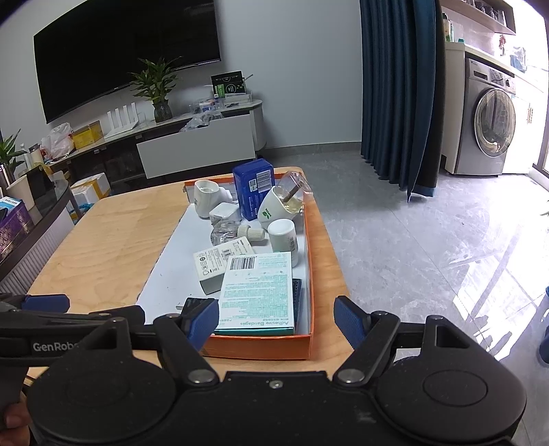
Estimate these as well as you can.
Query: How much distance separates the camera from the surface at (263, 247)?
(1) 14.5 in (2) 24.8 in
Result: 1
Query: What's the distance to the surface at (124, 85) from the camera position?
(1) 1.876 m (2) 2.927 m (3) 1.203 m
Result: 3
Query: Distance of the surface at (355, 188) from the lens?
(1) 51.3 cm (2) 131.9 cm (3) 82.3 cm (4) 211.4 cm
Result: 2
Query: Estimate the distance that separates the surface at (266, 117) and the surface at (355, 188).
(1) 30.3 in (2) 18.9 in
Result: 1
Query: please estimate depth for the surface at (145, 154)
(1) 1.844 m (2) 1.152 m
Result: 2
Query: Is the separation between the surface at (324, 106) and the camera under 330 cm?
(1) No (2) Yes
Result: 2
